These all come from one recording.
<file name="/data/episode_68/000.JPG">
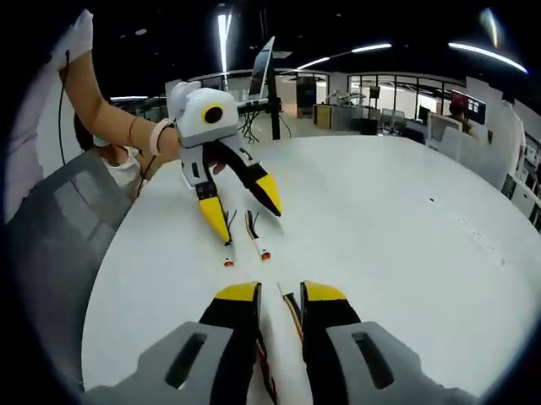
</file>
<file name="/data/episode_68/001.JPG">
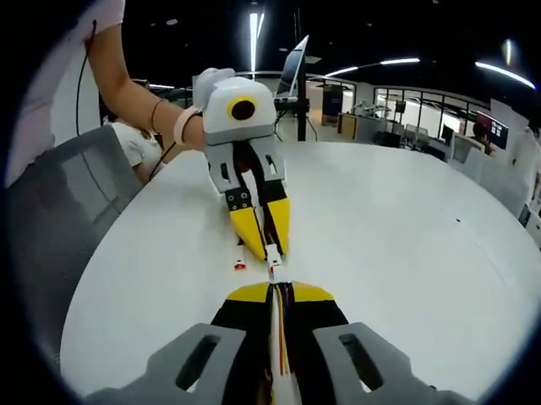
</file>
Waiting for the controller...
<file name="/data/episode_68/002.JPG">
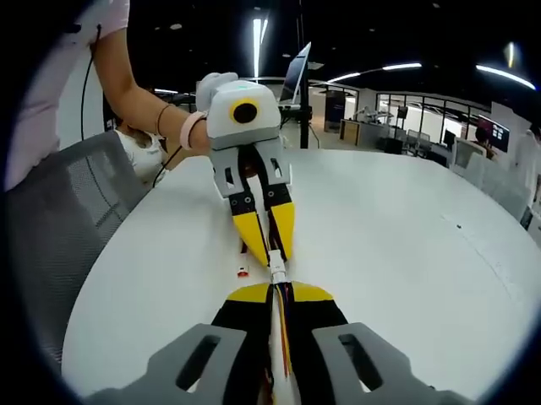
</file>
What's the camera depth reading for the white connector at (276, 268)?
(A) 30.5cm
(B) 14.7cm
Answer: (B)
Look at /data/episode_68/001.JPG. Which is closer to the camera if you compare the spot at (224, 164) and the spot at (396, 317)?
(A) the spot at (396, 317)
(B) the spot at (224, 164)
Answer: (A)
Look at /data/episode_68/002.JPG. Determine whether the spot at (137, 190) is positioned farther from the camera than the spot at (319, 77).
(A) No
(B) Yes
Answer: (A)
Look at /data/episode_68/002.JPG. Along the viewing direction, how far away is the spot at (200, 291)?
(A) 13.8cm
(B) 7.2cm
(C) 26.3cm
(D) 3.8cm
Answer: (A)
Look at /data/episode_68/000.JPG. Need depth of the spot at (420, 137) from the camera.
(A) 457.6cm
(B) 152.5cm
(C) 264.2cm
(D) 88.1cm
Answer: (C)
